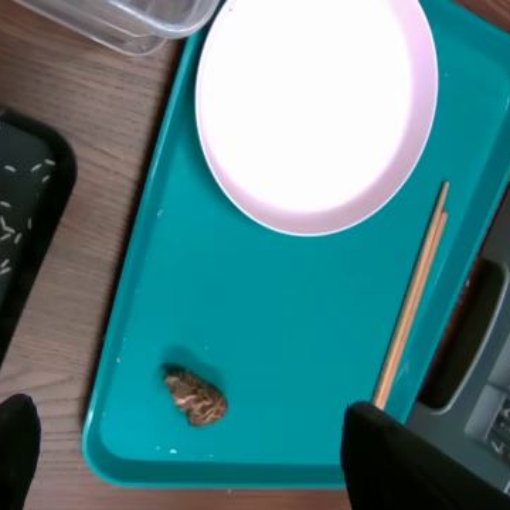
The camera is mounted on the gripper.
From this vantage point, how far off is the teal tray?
0.363 meters
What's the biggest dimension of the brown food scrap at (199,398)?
0.049 meters
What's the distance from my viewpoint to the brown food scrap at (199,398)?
0.341 meters
